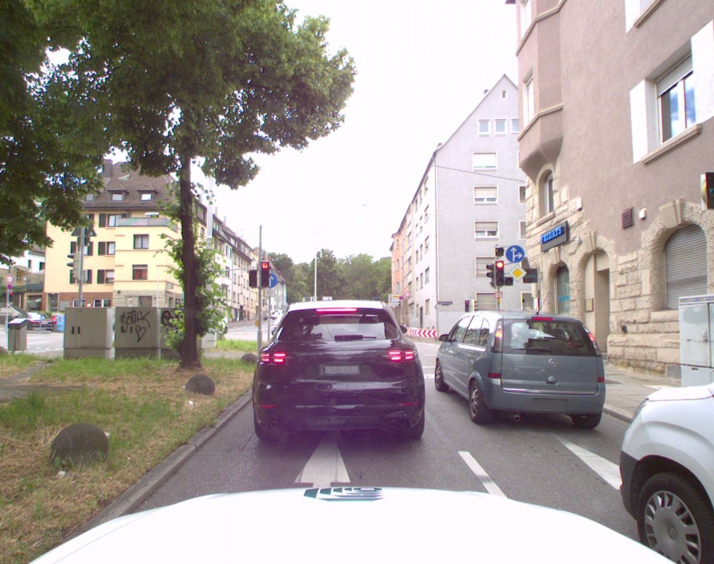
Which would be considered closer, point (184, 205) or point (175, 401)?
point (175, 401)

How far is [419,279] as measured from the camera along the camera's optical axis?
47.2 metres

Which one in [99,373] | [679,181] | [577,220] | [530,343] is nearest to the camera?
[530,343]

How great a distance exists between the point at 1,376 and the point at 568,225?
49.6 feet

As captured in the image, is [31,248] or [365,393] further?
[31,248]

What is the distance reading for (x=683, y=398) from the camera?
2.76 m

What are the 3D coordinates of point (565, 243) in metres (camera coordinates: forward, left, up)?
(15.26, -6.46, 1.17)

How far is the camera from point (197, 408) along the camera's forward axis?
669 centimetres

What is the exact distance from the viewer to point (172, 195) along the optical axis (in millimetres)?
10127

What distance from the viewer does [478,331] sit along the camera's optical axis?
23.3 feet

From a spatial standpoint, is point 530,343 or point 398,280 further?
point 398,280

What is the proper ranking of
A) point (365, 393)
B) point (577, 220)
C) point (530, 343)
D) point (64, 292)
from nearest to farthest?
point (365, 393) → point (530, 343) → point (577, 220) → point (64, 292)

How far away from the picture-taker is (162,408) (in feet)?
20.2

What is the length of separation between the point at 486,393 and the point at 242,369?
6238 millimetres

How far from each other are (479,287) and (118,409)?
3276 cm

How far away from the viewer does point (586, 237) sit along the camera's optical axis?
13.7 m

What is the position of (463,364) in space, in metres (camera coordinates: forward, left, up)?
(6.92, -1.53, -1.19)

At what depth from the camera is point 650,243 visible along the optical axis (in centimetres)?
1104

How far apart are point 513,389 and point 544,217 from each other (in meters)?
11.9

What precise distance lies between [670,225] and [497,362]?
6.54 metres

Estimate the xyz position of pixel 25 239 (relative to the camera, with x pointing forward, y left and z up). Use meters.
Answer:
(9.08, 6.45, 0.81)

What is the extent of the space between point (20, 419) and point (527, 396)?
5971 millimetres

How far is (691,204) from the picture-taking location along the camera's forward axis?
9.83 meters
